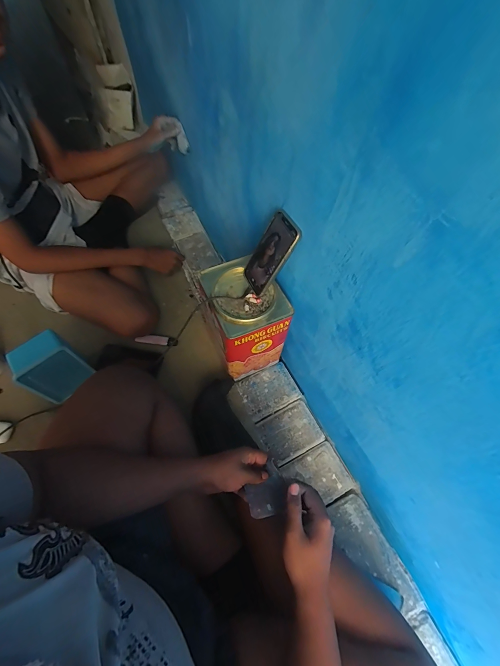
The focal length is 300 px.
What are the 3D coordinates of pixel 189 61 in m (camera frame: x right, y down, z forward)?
(-0.134, -0.599, 0.652)

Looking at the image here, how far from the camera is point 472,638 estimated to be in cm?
45.1

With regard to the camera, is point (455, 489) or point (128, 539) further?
point (128, 539)

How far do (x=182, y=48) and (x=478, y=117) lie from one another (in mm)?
749

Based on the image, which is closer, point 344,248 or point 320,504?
point 344,248

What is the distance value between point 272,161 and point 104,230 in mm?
680

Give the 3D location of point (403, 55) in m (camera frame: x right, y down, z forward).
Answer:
(0.122, -0.220, 0.235)

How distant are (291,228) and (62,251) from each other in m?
0.587

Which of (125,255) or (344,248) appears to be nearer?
(344,248)

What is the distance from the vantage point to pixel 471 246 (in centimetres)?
24.3

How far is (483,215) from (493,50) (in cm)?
10.0

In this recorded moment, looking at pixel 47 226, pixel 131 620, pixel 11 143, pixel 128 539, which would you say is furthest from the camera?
pixel 47 226

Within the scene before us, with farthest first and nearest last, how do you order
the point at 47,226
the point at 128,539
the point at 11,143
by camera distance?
the point at 47,226 → the point at 11,143 → the point at 128,539

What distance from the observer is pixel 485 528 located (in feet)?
1.117

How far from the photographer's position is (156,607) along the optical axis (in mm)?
328

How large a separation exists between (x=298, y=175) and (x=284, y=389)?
0.475 m

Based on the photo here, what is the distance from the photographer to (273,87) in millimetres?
400

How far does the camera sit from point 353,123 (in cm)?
30.2

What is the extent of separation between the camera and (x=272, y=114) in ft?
1.375

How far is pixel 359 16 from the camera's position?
0.258 meters

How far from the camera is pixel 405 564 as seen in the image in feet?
1.838

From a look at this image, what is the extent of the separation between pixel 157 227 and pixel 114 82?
0.802 m

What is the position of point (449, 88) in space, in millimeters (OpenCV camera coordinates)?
(144, -177, 214)
